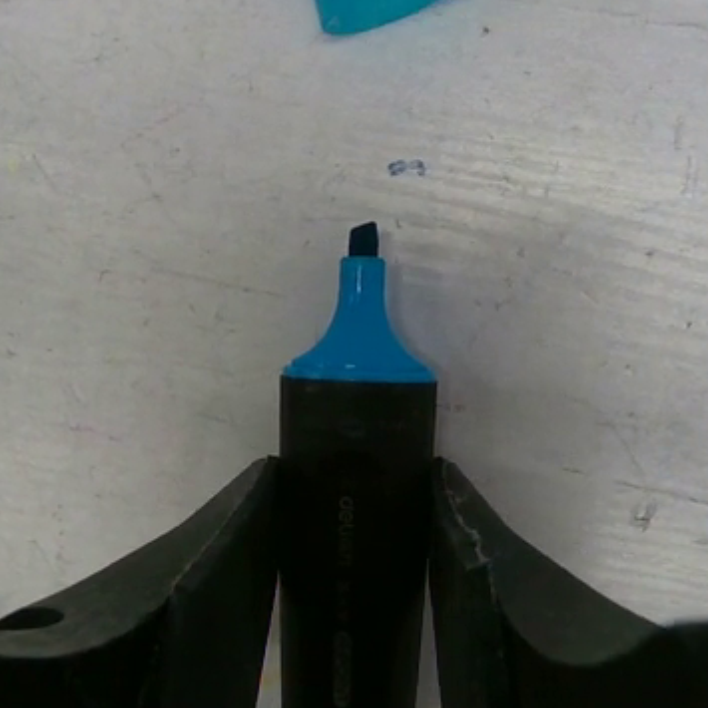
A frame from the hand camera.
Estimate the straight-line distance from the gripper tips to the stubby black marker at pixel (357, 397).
Approx. 2.4 cm.
